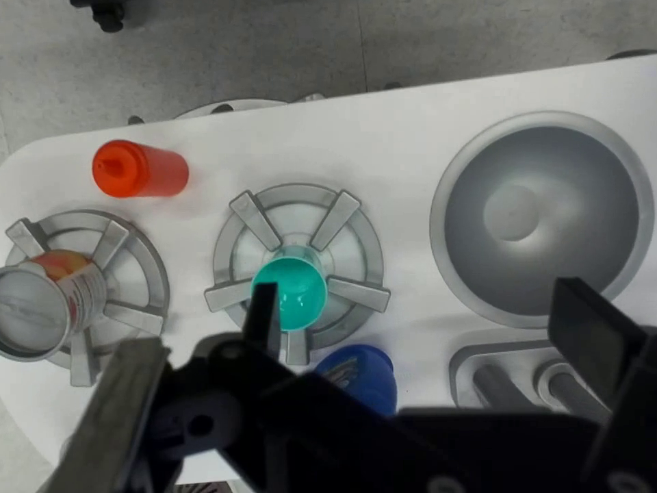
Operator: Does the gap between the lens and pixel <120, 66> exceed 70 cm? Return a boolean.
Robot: True
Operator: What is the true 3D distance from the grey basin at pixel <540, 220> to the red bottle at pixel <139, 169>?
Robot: That's roughly 30.7 cm.
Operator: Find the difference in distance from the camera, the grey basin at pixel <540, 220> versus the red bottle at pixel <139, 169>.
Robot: Approximately 11.0 cm.
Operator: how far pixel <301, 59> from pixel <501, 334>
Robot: It comes to 60.0 cm.
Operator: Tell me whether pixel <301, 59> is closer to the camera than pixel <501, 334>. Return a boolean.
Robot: False
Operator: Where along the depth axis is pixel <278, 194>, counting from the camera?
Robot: Roughly 37.7 cm.
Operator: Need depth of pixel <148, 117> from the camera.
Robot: About 84.1 cm.
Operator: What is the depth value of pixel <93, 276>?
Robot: Around 36.3 cm.
